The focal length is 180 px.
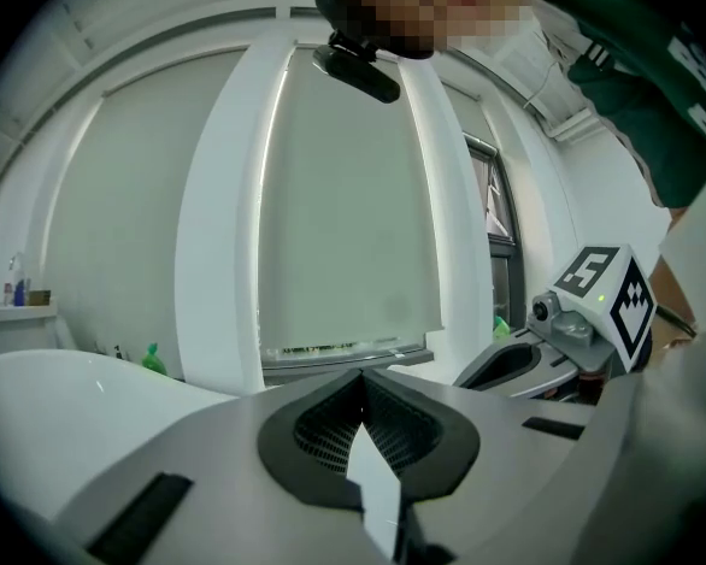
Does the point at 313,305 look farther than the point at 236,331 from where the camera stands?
Yes

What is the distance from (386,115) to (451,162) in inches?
17.19

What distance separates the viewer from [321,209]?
64.9cm

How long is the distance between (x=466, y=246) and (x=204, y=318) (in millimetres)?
888

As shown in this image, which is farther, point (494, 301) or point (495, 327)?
point (494, 301)

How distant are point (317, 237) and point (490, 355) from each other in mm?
610

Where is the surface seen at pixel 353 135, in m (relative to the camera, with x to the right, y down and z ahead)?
(0.000, -0.659, 0.685)

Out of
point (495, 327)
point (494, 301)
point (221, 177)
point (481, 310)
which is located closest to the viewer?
point (221, 177)

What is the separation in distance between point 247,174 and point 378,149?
0.564 meters

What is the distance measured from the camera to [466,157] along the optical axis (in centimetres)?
60.2

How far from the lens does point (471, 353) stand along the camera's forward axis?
60.1 centimetres

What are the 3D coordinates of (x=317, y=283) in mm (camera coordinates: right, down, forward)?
(-125, 4, 635)

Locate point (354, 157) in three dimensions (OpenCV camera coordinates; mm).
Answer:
(5, -532, 683)

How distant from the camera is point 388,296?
68.6cm

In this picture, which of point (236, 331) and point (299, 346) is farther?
point (299, 346)

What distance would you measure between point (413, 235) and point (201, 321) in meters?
0.792

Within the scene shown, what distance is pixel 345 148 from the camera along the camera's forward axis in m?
0.675

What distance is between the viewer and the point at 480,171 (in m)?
1.082

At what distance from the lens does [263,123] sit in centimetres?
52.0

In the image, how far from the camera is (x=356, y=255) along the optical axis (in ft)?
2.193

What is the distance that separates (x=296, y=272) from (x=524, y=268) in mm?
1404

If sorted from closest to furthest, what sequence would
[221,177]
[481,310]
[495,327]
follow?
[221,177], [481,310], [495,327]

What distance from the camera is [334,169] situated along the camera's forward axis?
26.12 inches
